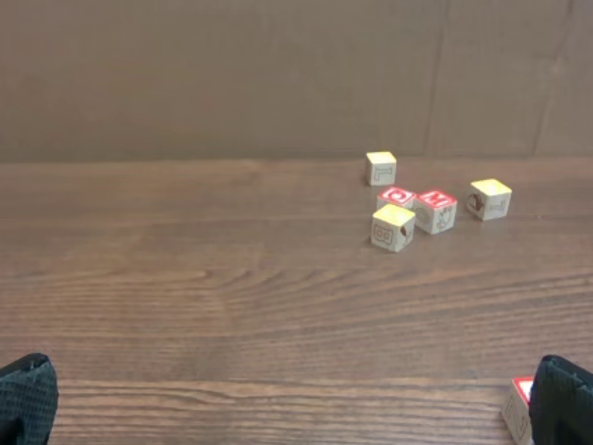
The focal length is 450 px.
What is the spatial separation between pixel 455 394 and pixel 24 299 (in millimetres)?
341

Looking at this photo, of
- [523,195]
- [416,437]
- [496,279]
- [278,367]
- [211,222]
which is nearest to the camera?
[416,437]

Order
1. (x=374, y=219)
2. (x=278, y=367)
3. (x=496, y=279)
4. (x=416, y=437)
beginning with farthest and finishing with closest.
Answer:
(x=374, y=219), (x=496, y=279), (x=278, y=367), (x=416, y=437)

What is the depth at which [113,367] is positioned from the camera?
1.016 feet

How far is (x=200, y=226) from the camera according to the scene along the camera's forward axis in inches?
18.40

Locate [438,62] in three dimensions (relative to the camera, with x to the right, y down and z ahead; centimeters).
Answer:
(17.4, -19.7, 55.6)

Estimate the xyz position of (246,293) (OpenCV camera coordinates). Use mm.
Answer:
(-42, 59, 376)

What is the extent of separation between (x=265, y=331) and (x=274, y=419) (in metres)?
0.07

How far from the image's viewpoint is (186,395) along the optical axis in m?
0.29

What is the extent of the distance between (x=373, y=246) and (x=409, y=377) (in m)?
0.15

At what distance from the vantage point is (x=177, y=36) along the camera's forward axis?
555 millimetres

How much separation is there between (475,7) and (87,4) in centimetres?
46.1

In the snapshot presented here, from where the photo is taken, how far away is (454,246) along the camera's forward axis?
16.98 inches

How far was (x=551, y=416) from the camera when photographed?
0.270 ft

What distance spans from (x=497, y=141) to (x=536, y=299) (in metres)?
0.30

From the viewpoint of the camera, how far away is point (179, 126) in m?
0.61

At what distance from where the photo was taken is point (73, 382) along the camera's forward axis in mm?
298

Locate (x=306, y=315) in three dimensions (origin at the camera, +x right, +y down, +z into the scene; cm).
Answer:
(0.7, 7.2, 35.2)

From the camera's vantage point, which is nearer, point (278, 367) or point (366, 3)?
point (278, 367)

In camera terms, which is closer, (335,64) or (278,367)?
(278,367)

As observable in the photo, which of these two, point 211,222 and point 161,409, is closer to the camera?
point 161,409

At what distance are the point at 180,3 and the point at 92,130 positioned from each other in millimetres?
216

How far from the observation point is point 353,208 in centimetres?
49.8
